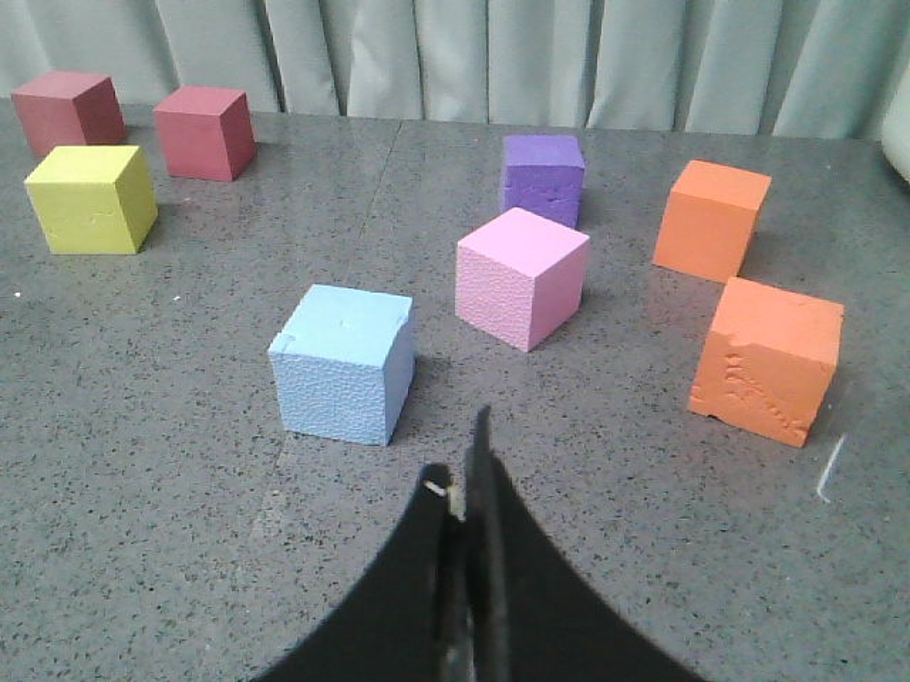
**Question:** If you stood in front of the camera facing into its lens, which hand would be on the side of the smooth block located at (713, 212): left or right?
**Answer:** left

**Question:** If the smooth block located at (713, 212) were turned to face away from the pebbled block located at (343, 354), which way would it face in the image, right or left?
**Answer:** right

